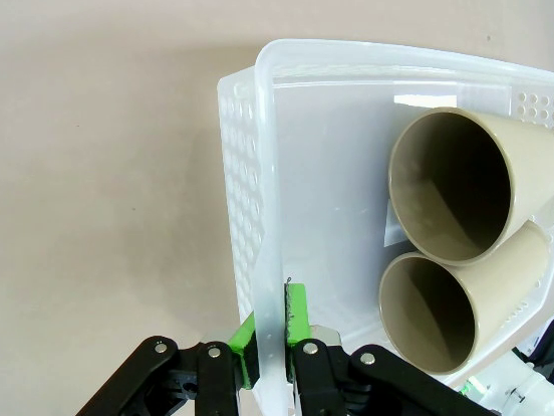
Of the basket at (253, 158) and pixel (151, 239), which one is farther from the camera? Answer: pixel (151, 239)
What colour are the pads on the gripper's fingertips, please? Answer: The fingertip pads are bright green.
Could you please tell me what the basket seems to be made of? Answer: Translucent white plastic
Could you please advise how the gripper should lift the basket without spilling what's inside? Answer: Grip the rim firmly and lift slowly, keeping the basket level so its contents don't roll out.
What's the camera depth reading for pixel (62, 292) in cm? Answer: 18.3
